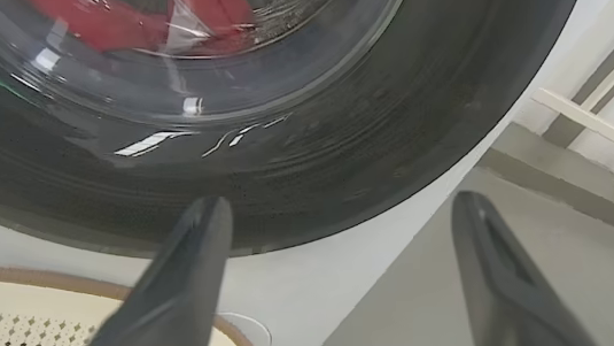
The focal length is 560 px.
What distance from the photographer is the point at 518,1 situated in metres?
0.319

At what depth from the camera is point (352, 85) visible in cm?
37.5

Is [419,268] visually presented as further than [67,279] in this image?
Yes

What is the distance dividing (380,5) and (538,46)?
0.104 m

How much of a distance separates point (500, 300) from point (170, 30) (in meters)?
0.405

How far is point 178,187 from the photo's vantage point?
405mm

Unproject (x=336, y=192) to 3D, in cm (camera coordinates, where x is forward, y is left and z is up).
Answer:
(40.4, -2.2, -1.4)

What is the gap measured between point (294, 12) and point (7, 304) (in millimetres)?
328

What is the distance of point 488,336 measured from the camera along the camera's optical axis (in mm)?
83

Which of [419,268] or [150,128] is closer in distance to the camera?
[150,128]

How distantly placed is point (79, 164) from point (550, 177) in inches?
56.10

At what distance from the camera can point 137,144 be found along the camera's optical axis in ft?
1.306

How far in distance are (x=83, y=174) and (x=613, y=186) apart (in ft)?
5.505

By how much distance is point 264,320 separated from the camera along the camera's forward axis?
1.851 feet

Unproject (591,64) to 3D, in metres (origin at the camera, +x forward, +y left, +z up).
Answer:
(1.526, -0.811, 0.303)

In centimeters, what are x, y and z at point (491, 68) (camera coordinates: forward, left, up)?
(34.5, -11.8, 6.6)

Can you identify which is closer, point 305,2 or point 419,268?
point 305,2

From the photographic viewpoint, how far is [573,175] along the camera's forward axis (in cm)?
158.6

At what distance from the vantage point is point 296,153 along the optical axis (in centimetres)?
39.8

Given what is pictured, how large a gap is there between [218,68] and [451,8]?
0.188m

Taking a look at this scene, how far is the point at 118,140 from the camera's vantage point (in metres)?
0.395
